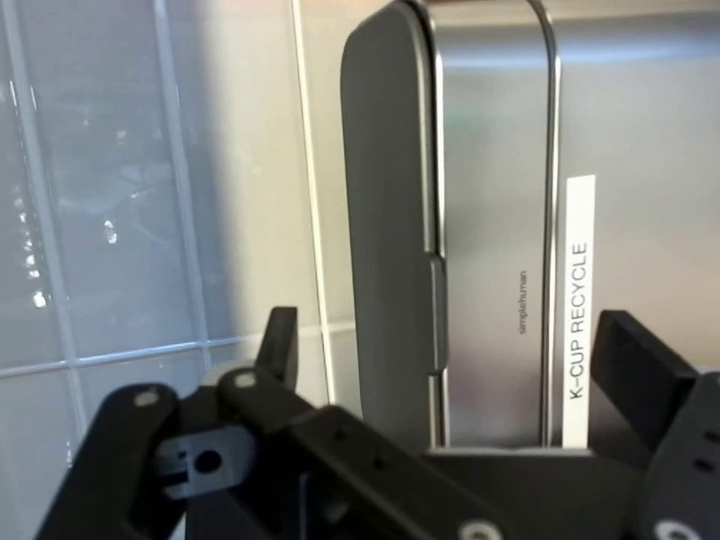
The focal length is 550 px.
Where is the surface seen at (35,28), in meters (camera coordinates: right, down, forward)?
(-0.237, -0.177, 0.394)

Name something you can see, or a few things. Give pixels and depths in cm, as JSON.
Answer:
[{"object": "bin", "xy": [681, 187], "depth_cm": 23.3}]

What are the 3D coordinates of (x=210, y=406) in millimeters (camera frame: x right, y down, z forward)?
(-31, 28, 113)

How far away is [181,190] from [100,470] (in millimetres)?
378

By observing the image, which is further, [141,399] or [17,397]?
[17,397]

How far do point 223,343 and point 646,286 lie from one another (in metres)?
0.335

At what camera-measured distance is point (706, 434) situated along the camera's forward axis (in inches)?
3.71

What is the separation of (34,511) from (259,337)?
232mm

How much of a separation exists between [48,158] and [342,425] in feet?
1.334

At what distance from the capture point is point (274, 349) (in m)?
0.131

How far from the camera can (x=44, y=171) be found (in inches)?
16.09

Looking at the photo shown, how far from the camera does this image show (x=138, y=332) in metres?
0.445

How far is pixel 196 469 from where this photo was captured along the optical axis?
0.113m

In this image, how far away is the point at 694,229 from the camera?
23.8cm

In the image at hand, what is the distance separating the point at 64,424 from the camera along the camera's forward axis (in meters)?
0.440

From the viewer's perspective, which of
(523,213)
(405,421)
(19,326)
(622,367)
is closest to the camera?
(622,367)

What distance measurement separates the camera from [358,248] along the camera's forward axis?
0.999 ft

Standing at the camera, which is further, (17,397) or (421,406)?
(17,397)
